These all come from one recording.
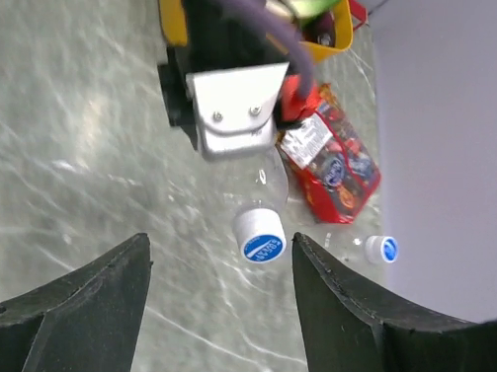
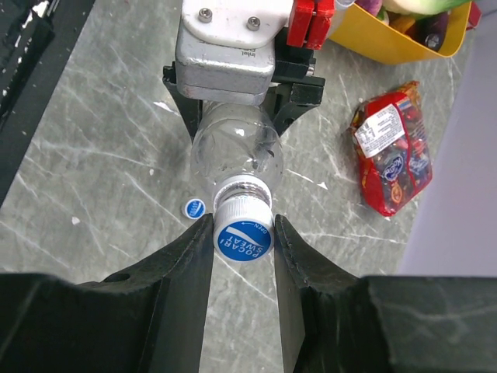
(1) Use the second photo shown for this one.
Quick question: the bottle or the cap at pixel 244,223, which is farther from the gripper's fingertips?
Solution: The bottle
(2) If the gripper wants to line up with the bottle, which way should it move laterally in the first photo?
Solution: Right
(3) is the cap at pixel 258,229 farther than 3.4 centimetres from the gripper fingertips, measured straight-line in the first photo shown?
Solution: Yep
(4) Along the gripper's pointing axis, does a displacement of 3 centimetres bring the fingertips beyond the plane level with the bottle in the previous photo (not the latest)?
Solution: Nope
